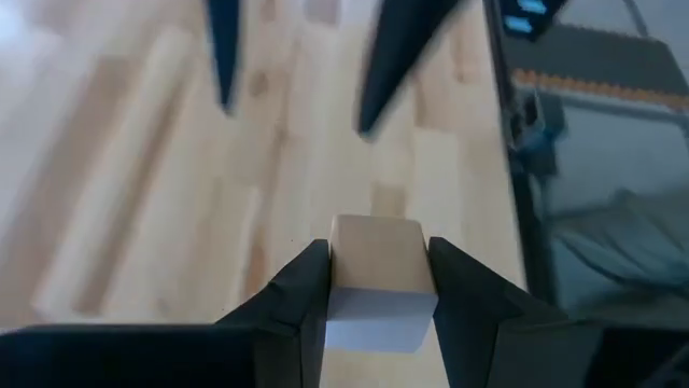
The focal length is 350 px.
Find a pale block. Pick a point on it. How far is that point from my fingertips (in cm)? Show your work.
Where the fingertips would meet: at (378, 258), depth ≈ 11.0 cm
Pale block: at (383, 298), depth ≈ 9.2 cm
Ahead = object depth - fingertip depth = 9.2 - 11.0 = -1.8 cm
Right of the fingertips ≈ 0.0 cm
Down from the fingertips ≈ 0.7 cm
Distance = √(ahead² + right² + down²) = √((-1.8)² + 0.0² + 0.7²) = 1.9 cm
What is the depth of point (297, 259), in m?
0.089
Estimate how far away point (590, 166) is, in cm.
146.4
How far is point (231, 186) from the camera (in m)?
0.292
